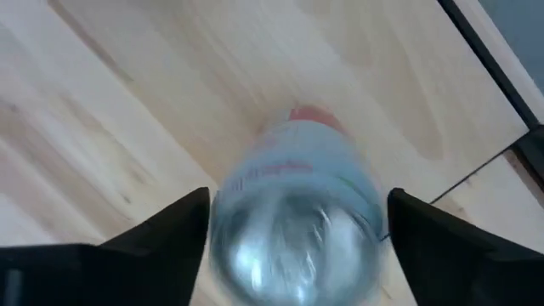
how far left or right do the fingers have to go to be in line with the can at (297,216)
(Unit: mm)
left by 3

